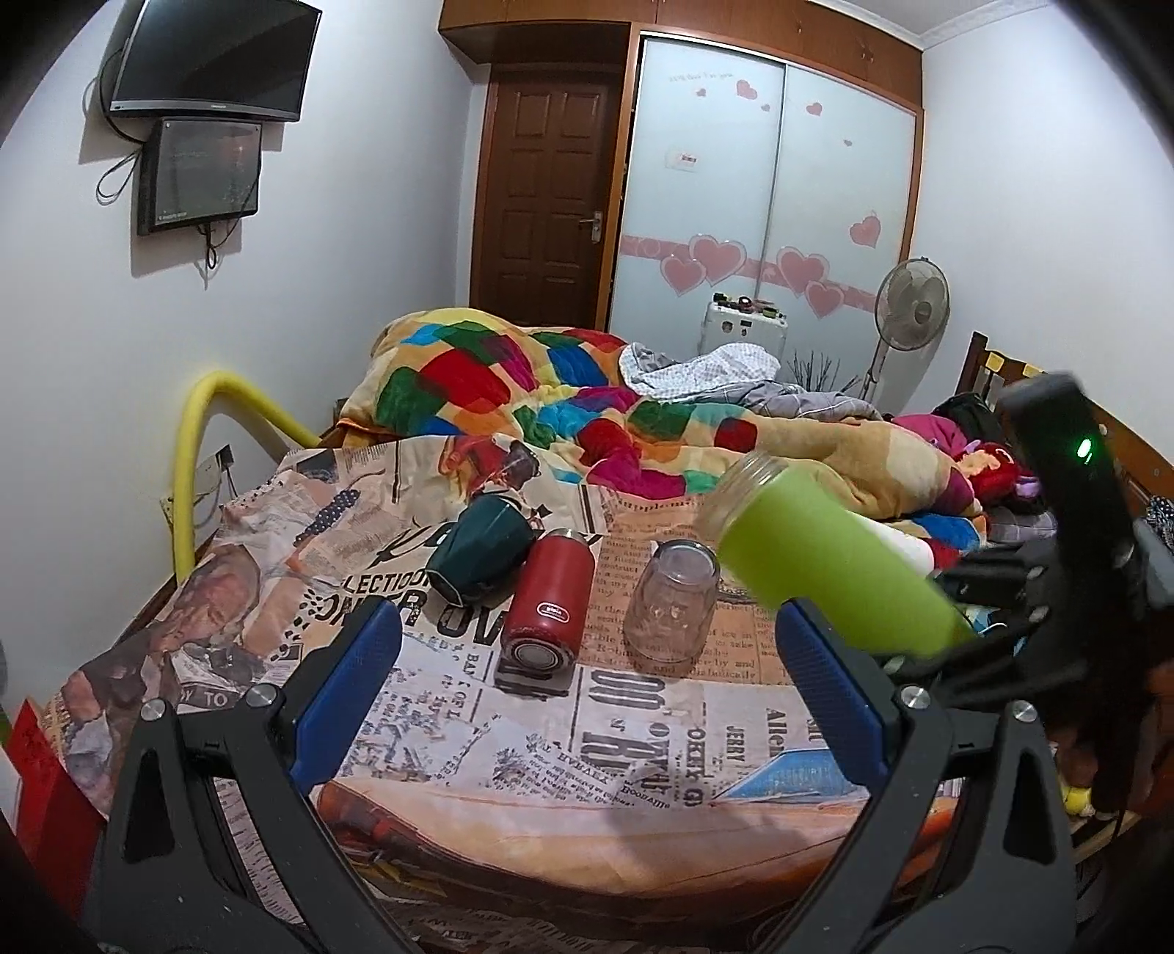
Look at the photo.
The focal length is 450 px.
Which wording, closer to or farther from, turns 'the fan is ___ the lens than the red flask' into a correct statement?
farther from

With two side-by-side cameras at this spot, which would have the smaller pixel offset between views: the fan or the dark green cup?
the fan

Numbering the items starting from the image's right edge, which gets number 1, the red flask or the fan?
the fan

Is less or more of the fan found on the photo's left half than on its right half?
less

